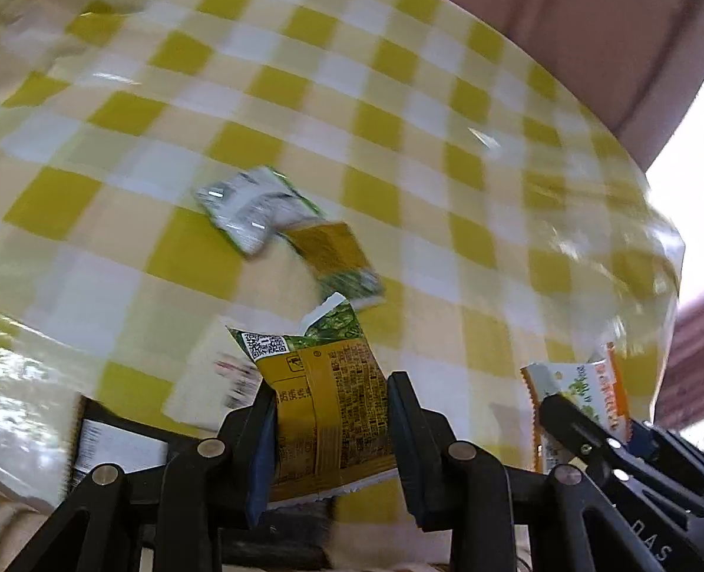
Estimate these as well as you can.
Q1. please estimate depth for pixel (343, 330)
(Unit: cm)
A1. Approximately 11.9 cm

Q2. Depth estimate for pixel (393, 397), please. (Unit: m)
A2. Approximately 0.102 m

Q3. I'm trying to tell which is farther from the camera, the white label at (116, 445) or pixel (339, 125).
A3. Pixel (339, 125)

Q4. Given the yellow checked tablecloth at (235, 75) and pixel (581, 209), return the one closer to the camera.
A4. The yellow checked tablecloth at (235, 75)

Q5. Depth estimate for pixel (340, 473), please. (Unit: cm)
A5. Approximately 10.2 cm

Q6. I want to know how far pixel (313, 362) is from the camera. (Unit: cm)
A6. Approximately 10.7 cm

